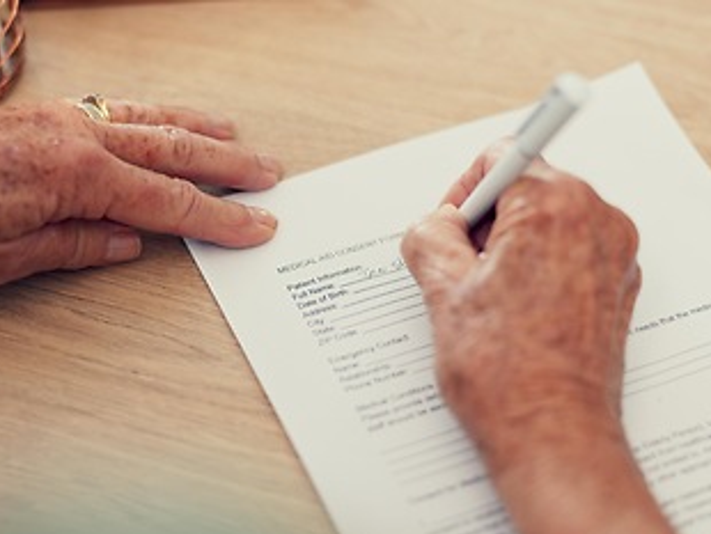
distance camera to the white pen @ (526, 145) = 39.7 inches
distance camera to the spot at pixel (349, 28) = 49.0 inches
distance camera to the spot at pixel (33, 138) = 42.2 inches
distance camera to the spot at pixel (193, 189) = 43.7 inches
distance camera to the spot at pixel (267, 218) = 44.3 inches
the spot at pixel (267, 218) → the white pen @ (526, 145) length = 7.0 inches
